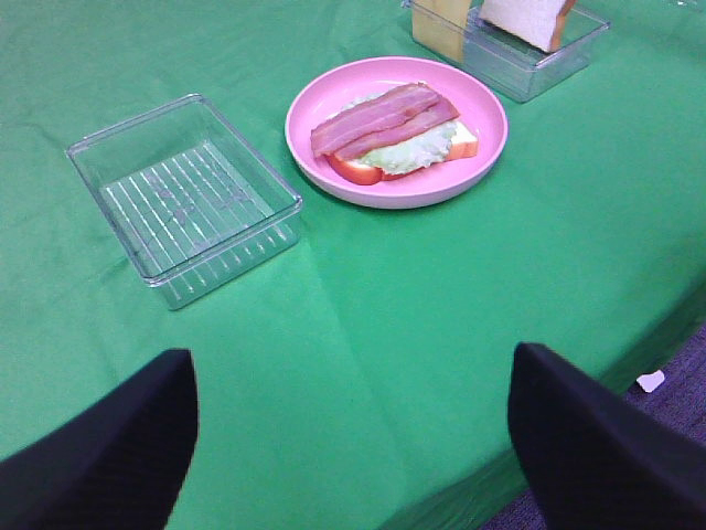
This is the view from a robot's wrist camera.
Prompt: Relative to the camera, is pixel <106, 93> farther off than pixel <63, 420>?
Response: yep

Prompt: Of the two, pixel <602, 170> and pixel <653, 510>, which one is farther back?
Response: pixel <602, 170>

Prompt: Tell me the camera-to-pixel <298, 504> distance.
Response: 33 cm

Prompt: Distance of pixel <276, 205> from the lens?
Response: 48 cm

